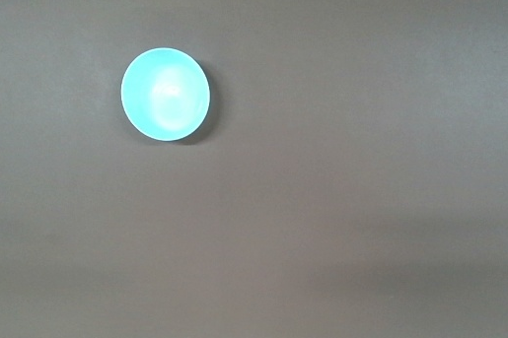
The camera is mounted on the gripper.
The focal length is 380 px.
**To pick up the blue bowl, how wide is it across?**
12.2 cm

